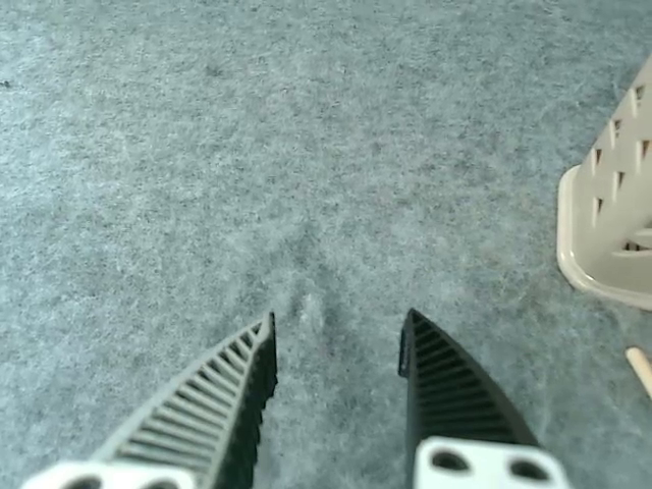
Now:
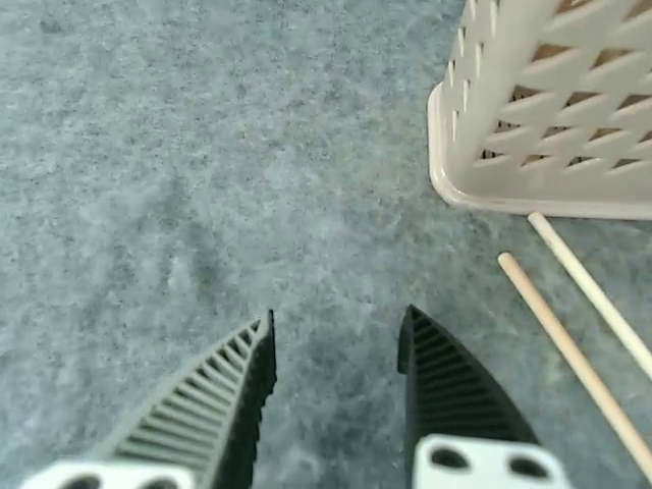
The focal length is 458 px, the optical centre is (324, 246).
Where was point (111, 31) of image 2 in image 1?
[264, 80]
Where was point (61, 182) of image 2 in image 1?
[205, 208]
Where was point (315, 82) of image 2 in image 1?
[447, 149]
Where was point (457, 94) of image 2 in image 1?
[602, 182]
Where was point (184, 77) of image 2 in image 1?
[325, 130]
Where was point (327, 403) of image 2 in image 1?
hidden
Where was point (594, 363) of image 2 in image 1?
out of view
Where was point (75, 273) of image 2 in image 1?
[210, 293]
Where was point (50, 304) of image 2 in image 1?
[184, 317]
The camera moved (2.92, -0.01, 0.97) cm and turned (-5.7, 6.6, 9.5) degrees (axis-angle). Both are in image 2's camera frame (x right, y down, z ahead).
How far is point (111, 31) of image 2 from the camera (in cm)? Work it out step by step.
Same point in image 1: (264, 80)
Lens distortion: small
With the camera's turn undone = (264, 80) rotated by (5.7, -6.6, -9.5) degrees = (173, 39)
Shift in x = 173 - 111 = 62 px
Pixels from centre = 173 - 324 = -151 px
Depth = (focal length * move right - pixels from centre * move ahead) / shift = (458 * 2.92 - (-151) * 0.97) / 62 = (1337.36 - (-146.47)) / 62 = 1483.83 / 62 = 23.9 cm
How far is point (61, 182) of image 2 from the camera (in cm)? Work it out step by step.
Same point in image 1: (205, 208)
Lens distortion: small
With the camera's turn undone = (205, 208) rotated by (5.7, -6.6, -9.5) degrees = (136, 185)
Shift in x = 136 - 61 = 75 px
Pixels from centre = 136 - 324 = -188 px
Depth = (focal length * move right - pixels from centre * move ahead) / shift = (458 * 2.92 - (-188) * 0.97) / 75 = (1337.36 - (-182.36)) / 75 = 1519.72 / 75 = 20.3 cm
